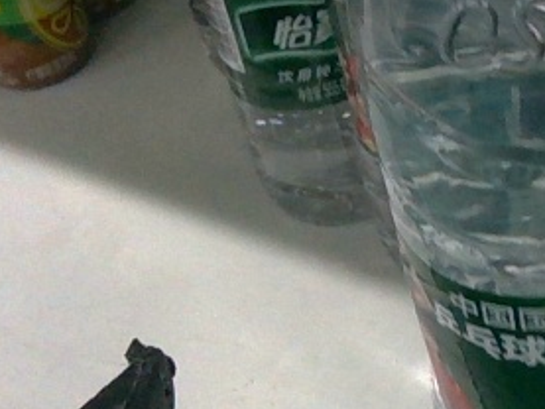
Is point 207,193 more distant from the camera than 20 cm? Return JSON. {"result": true}
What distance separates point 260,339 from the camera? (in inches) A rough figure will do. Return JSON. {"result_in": 11}
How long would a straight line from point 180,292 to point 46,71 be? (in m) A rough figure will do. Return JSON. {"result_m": 0.18}
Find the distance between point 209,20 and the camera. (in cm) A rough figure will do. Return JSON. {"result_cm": 27}
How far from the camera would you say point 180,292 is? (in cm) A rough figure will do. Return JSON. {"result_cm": 31}
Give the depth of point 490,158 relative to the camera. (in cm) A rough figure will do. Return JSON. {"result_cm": 10}
